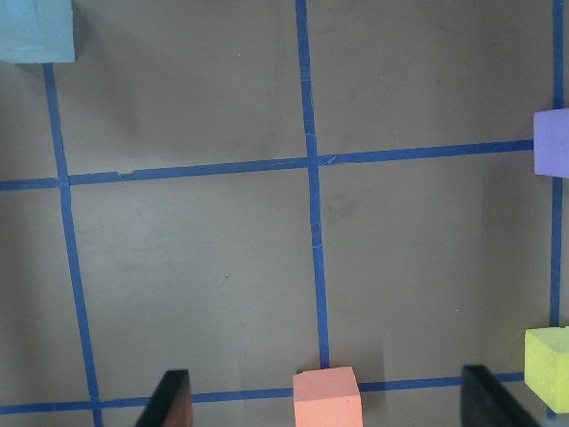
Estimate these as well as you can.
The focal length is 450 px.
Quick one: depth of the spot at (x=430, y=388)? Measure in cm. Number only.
46.3

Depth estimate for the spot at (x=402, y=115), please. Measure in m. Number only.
0.425

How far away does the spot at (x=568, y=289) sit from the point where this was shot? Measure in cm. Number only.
44.6

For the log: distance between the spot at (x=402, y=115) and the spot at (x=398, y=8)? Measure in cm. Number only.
9.7

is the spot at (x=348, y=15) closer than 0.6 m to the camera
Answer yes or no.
yes

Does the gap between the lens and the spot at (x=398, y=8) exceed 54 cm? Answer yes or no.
no

